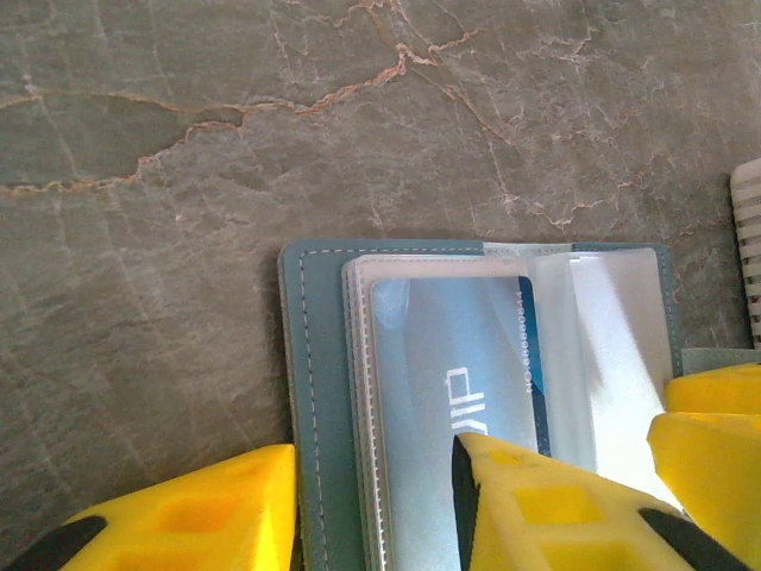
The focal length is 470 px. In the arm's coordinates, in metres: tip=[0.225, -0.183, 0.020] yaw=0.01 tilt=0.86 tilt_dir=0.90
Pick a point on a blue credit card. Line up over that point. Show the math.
Blue credit card: pixel (458, 368)
Where the gripper would land: (372, 457)
Offset right in the image ≈ 0.022 m
Offset up in the image ≈ 0.018 m
Image right, in the arm's axes = (cos(yaw), sin(yaw)) = (cos(0.01), sin(0.01)) = (1.000, 0.010)
Image up, in the arm's axes = (-sin(yaw), cos(yaw)) = (-0.010, 1.000)
Move = offset right · image right + offset up · image up = 0.022 · (1.000, 0.010) + 0.018 · (-0.010, 1.000) = (0.022, 0.018) m
Target = tip + move = (0.225, -0.183) + (0.022, 0.018) = (0.247, -0.165) m
Length of the move = √(0.022² + 0.018²) = 0.028 m
Lined up to begin with (within 0.02 m)? 0.028 ≥ 0.02, so no
